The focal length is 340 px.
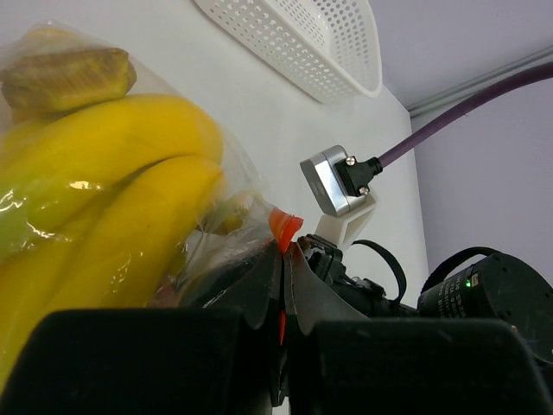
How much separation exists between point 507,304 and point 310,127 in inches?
15.90

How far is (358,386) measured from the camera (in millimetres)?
30

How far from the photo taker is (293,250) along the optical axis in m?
0.131

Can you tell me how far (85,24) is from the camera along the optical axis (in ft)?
0.945

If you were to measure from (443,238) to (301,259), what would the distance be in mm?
776

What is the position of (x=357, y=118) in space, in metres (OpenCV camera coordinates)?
(0.148, -0.173, 0.652)

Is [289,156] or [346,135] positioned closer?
[289,156]

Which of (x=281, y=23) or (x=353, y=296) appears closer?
(x=353, y=296)

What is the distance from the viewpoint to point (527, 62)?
2.472 ft

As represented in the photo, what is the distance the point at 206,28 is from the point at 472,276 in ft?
1.260

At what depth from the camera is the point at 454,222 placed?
2.583ft

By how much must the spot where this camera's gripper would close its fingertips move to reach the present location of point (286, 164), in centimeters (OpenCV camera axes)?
(0.6, -7.7, 30.5)

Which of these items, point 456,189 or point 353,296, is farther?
point 456,189

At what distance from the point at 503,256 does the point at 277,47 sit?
36.3 cm

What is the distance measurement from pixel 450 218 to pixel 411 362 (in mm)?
859

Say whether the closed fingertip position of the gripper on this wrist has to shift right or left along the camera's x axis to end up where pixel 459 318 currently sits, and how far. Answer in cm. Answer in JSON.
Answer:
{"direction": "right", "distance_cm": 1.7}

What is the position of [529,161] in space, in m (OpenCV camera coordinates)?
(0.534, -0.101, 0.718)

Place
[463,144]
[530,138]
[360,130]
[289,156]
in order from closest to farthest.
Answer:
1. [289,156]
2. [360,130]
3. [530,138]
4. [463,144]

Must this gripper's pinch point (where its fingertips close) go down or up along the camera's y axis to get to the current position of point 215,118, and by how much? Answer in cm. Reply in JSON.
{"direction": "up", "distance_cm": 11.9}

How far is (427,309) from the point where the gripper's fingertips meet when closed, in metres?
0.102

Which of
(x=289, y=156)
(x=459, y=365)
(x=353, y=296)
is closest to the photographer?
(x=459, y=365)

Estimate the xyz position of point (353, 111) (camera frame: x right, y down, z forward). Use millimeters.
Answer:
(139, -184, 645)

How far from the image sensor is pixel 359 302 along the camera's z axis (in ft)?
0.698

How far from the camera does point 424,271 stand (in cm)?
73.8

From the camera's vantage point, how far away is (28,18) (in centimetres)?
25.6

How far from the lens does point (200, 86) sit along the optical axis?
37.1cm

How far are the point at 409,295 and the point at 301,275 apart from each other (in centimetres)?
62.0
